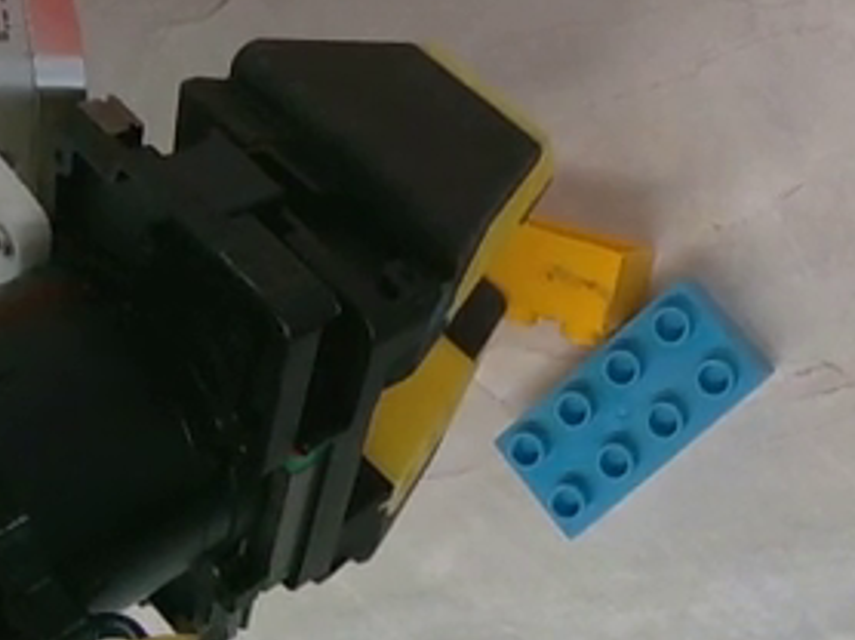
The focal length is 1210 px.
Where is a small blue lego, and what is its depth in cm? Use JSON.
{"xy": [678, 364], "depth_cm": 29.1}
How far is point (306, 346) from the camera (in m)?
0.165
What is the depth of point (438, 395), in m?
0.262
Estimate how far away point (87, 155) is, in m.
0.184
